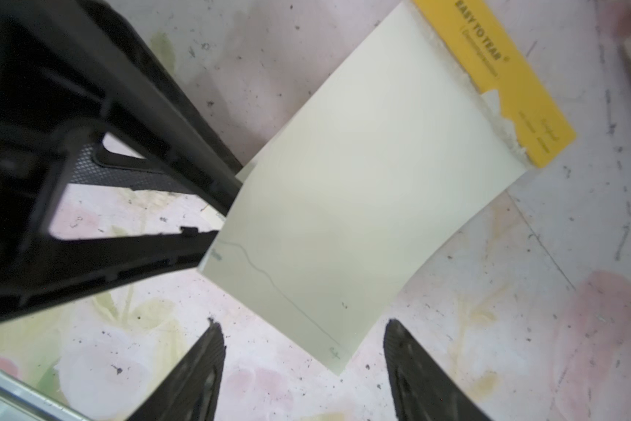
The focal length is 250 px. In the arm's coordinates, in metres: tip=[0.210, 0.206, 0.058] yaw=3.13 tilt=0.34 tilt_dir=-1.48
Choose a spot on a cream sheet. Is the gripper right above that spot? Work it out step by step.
Cream sheet: pixel (389, 160)
Spot straight below the gripper: (306, 280)
Error right in the image ~ 0.040 m
Error up in the image ~ 0.062 m
Image right, in the arm's axes = (cos(yaw), sin(yaw)) = (cos(3.13), sin(3.13)) = (-1.000, 0.012)
Image up, in the arm's axes = (-sin(yaw), cos(yaw)) = (-0.012, -1.000)
Move = error right * image right + error up * image up = 0.040 * (-1.000, 0.012) + 0.062 * (-0.012, -1.000) = (-0.041, -0.062) m
New position = tip + move = (0.210, 0.206) + (-0.041, -0.062) = (0.169, 0.144) m
Length of the move = sqrt((-0.041)**2 + (-0.062)**2) = 0.074 m
Lined up (within 0.02 m)? 0.074 >= 0.02, so no
